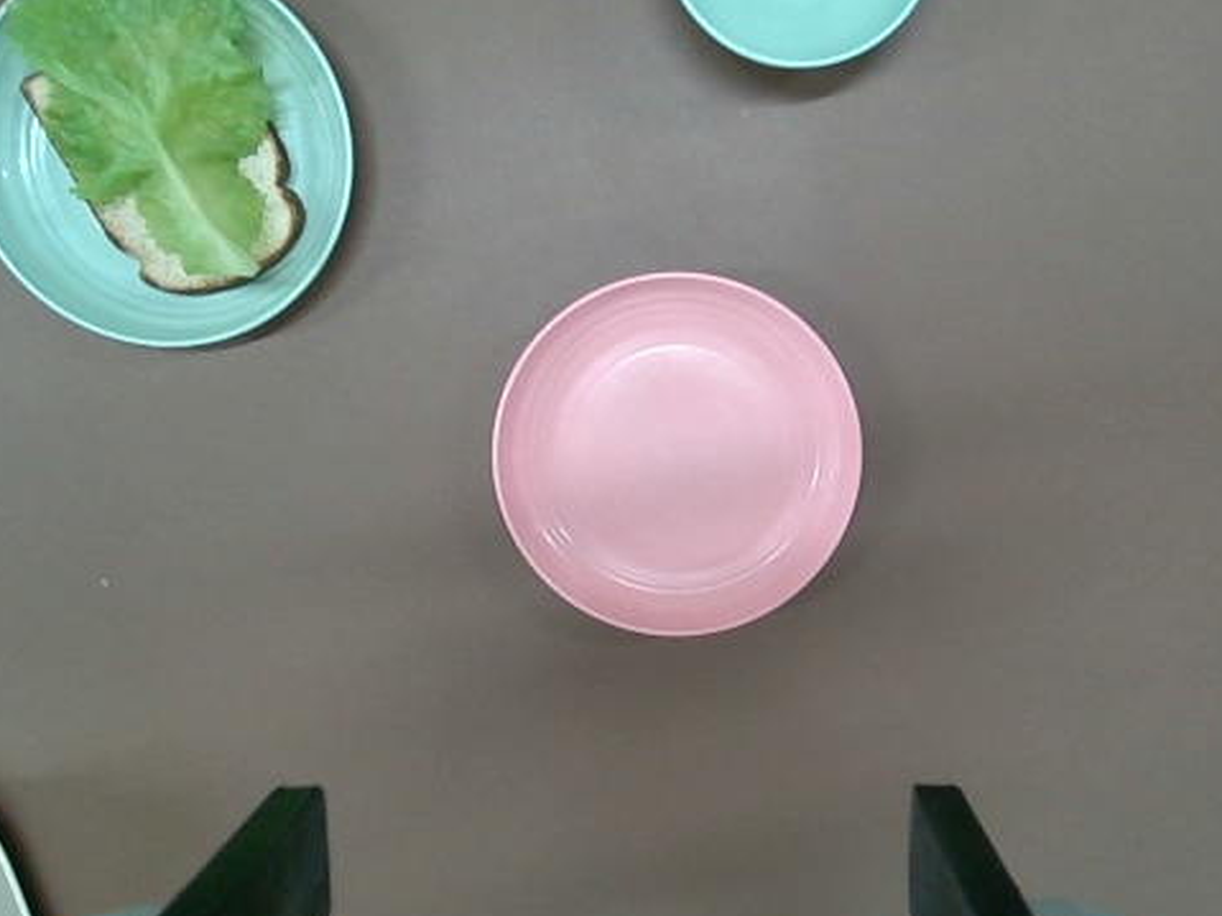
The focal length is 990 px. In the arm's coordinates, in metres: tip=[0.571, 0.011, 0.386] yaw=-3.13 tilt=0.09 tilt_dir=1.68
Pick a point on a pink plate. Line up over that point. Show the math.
Pink plate: pixel (679, 437)
Going straight down, the gripper lands at: (659, 425)
Error right in the picture ~ 0.011 m
Error up in the picture ~ -0.007 m
Picture right, in the arm's axes = (cos(yaw), sin(yaw)) = (cos(-3.13), sin(-3.13)) = (-1.000, -0.012)
Picture up, in the arm's axes = (-sin(yaw), cos(yaw)) = (0.012, -1.000)
Move = error right * picture right + error up * picture up = 0.011 * (-1.000, -0.012) + (-0.007) * (0.012, -1.000) = (-0.011, 0.007) m
Target = tip + move = (0.571, 0.011) + (-0.011, 0.007) = (0.560, 0.018) m
Length of the move = sqrt((-0.011)**2 + 0.007**2) = 0.013 m
Lined up before moving (within 0.02 m)? 0.013 < 0.02, so yes
